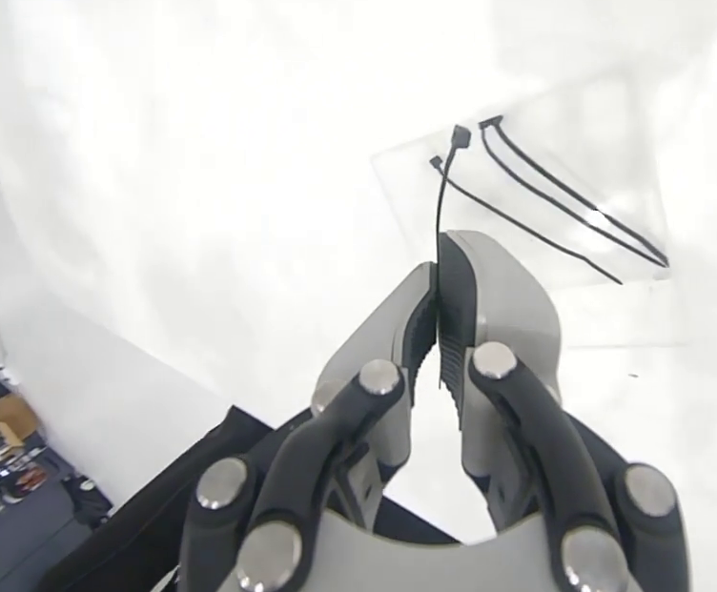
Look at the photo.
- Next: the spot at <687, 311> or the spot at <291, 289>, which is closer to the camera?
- The spot at <687, 311>.
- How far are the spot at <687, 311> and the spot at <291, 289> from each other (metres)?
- Roughly 0.230 m.
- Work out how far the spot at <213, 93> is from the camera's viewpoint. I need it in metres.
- Roughly 0.248 m.
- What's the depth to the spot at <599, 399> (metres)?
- Roughly 0.204 m.
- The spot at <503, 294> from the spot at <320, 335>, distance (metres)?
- Roughly 0.216 m.
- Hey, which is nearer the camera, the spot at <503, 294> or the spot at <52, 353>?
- The spot at <503, 294>.
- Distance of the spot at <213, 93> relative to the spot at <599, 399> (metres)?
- Roughly 0.268 m.
